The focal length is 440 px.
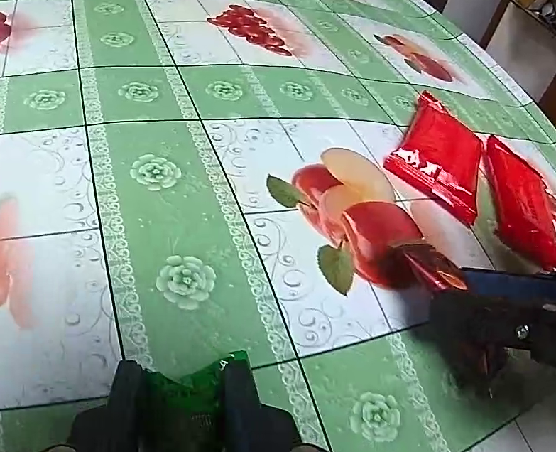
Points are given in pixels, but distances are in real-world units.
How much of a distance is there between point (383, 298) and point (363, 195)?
0.062 meters

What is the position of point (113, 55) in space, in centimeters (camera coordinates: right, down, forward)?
(-9.9, -11.0, 24.8)

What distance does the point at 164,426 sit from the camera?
0.108m

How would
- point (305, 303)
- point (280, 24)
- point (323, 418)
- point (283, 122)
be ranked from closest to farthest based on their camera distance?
point (323, 418), point (305, 303), point (283, 122), point (280, 24)

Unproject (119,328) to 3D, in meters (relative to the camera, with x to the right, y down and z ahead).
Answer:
(-0.053, 0.034, 0.137)

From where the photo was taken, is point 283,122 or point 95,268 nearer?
point 95,268

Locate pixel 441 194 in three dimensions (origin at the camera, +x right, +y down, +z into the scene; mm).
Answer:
(96, -19, 243)

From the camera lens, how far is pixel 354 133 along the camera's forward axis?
0.263 metres

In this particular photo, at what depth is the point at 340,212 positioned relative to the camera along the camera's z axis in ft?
0.694

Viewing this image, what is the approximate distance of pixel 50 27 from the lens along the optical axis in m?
0.256

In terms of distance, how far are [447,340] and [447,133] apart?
155 millimetres

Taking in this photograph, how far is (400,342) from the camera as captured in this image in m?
0.173

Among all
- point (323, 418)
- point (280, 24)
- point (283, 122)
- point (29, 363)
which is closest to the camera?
point (29, 363)

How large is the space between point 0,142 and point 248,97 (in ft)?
0.469

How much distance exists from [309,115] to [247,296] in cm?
13.9

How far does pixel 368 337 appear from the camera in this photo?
169 millimetres

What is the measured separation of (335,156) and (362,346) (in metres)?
0.113

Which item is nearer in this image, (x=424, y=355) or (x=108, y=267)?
(x=108, y=267)

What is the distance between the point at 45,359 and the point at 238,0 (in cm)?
35.7

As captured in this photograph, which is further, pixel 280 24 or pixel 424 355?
pixel 280 24

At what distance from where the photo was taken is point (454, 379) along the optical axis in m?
0.170

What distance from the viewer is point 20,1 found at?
278 millimetres

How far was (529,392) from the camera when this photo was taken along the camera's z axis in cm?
17.9
